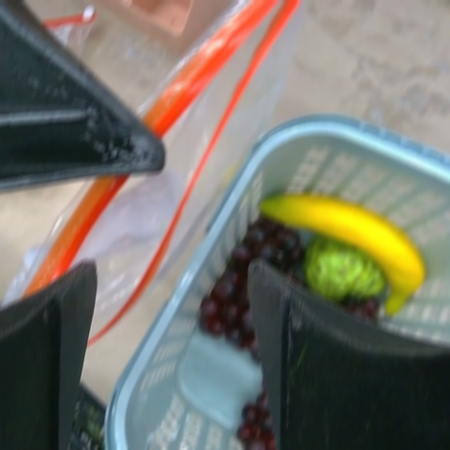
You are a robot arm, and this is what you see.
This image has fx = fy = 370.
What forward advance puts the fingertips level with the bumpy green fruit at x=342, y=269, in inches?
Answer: Something like 3.9 in.
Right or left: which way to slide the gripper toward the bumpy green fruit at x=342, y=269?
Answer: It's right for the bumpy green fruit at x=342, y=269.
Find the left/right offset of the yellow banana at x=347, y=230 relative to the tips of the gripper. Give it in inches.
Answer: Approximately 5.8 in right.
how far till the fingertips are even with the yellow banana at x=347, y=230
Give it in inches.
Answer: About 4.5 in, forward only.
